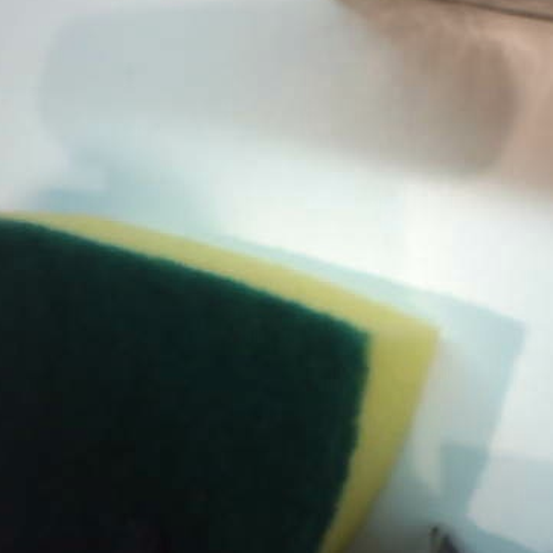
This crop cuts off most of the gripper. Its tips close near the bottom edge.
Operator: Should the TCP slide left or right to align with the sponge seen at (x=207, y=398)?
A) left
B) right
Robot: A) left
